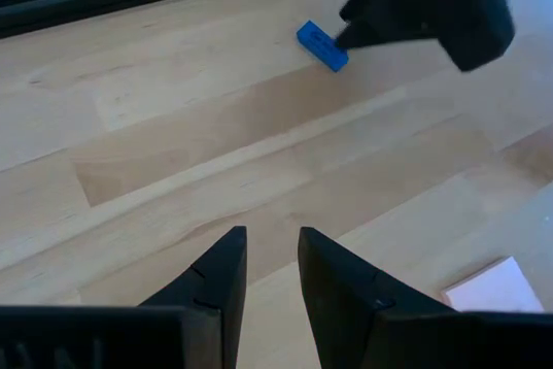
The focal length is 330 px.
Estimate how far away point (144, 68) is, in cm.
26.0
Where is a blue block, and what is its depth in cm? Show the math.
Position in the image: (323, 46)
Edge pixels: (301, 28), (344, 65)
Span in pixels = sqrt((344 - 301)**2 + (65 - 28)**2) = 57 px
Real span ~ 5.0 cm
Distance = focal length * real span / span in pixels = 330 * 5.0 / 57 = 28.9 cm
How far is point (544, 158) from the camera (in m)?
0.316
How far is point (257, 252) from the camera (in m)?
0.240
